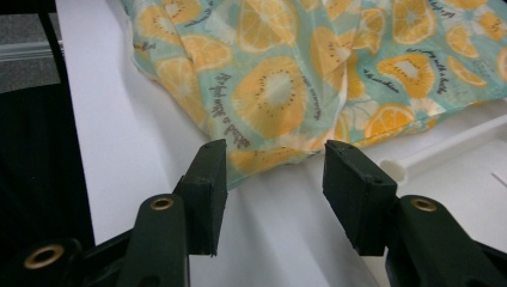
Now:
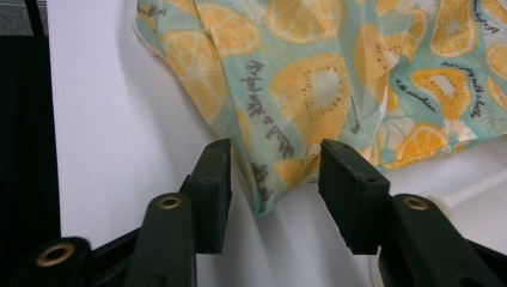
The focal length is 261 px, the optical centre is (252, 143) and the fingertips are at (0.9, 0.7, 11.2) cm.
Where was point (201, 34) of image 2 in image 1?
[184, 58]
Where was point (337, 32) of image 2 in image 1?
[295, 38]
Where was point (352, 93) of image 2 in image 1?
[312, 87]
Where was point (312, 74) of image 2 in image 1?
[266, 79]
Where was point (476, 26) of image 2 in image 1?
[434, 14]
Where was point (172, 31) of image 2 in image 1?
[162, 60]
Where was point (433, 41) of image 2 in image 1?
[395, 32]
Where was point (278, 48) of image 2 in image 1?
[244, 60]
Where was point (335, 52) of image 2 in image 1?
[289, 55]
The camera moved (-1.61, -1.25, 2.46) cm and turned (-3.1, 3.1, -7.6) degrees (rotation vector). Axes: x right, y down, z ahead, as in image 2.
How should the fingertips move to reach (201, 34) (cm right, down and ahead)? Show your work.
In image 1: (184, 58)
Lens distortion: small
With the camera's turn undone = (184, 58) rotated by (3.1, -3.1, 7.6) degrees = (180, 31)
Parallax in x = 180 - 201 = -21 px
Pixels from centre = 180 - 252 = -72 px
Depth = (focal length * move right - pixels from centre * move ahead) / parallax = (261 * (-1.61) - (-72) * 2.46) / (-21) = (-420.21 - (-177.12)) / (-21) = -243.09 / (-21) = 11.6 cm
Right of the camera = (x - centre x) * depth / focal length = (201 - 252) * 11.6 / 261 = -2.3 cm
Down from the camera = (y - centre y) * depth / focal length = (34 - 143) * 11.6 / 261 = -4.8 cm
From the fingertips = (right, down, depth) - fingertips = (-2.3, -4.8, 11.6) - (0.9, 0.7, 11.2) = (-3.2, -5.5, 0.4) cm
Would closing now pinch that exact spot? no
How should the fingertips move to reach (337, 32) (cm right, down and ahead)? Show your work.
In image 1: (295, 38)
Lens distortion: small
With the camera's turn undone = (295, 38) rotated by (3.1, -3.1, 7.6) degrees = (296, 28)
Parallax in x = 296 - 337 = -41 px
Pixels from centre = 296 - 252 = 44 px
Depth = (focal length * move right - pixels from centre * move ahead) / parallax = (261 * (-1.61) - 44 * 2.46) / (-41) = (-420.21 - 108.24) / (-41) = -528.45 / (-41) = 12.9 cm
Right of the camera = (x - centre x) * depth / focal length = (337 - 252) * 12.9 / 261 = 4.2 cm
Down from the camera = (y - centre y) * depth / focal length = (32 - 143) * 12.9 / 261 = -5.5 cm
From the fingertips = (right, down, depth) - fingertips = (4.2, -5.5, 12.9) - (0.9, 0.7, 11.2) = (3.3, -6.2, 1.7) cm
Would closing now pinch that exact spot? no
